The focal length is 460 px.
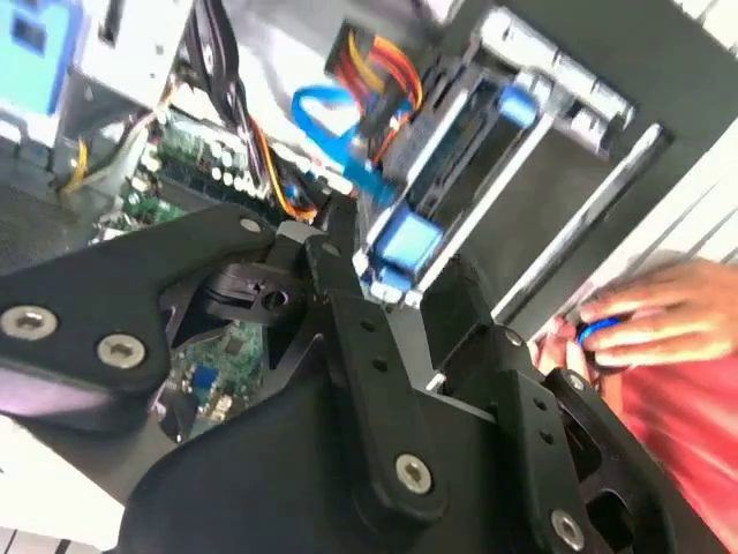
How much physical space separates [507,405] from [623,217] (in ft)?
0.549

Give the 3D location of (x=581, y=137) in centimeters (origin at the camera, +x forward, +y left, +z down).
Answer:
(21.6, -10.2, -6.5)

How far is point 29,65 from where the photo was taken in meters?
0.172

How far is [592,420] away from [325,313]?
0.066 m

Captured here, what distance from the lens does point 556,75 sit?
0.189 m

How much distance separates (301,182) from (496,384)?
23.9cm

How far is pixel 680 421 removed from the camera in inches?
22.72

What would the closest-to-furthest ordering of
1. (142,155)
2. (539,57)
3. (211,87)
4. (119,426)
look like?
(119,426), (539,57), (211,87), (142,155)

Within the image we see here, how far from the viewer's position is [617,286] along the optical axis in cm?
45.9

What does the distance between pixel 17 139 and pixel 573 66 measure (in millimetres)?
233

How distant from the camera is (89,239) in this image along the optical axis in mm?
342

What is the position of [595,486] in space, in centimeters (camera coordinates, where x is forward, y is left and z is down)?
(9.5, -4.8, 4.5)

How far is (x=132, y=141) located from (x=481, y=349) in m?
0.322

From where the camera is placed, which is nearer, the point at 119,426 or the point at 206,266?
the point at 119,426

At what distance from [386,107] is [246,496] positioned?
15.4cm

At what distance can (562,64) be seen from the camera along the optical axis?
18.5 cm

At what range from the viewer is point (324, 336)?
89 mm

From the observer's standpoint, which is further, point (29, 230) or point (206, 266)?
point (29, 230)

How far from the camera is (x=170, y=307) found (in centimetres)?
8.2

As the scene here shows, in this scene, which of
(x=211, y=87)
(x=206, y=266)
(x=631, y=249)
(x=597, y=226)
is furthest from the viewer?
(x=631, y=249)

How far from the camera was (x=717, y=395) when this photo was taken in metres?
0.538

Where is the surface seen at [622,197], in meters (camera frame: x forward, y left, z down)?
(0.213, -0.120, -0.036)
